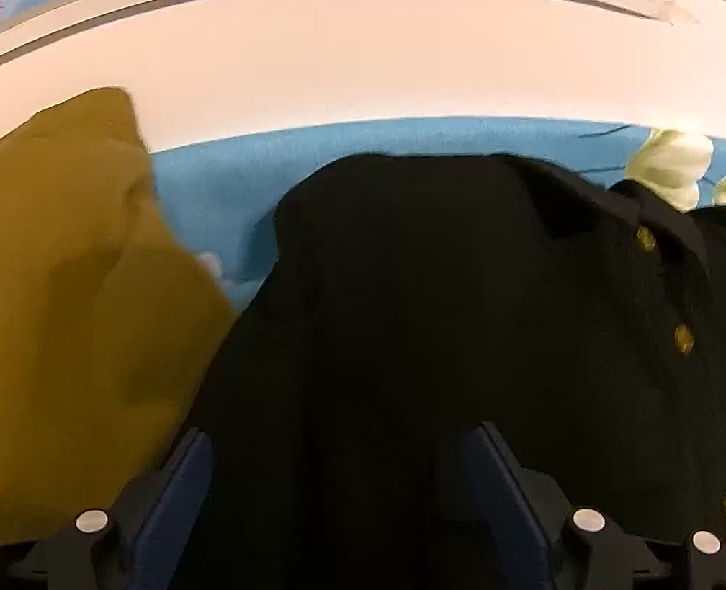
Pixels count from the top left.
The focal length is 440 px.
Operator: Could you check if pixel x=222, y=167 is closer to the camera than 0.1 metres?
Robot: no
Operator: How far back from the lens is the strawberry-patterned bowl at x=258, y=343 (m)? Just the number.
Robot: not visible
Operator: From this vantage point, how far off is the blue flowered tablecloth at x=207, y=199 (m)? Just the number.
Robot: 0.228
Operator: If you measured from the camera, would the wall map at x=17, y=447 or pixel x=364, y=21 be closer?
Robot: no wall map visible
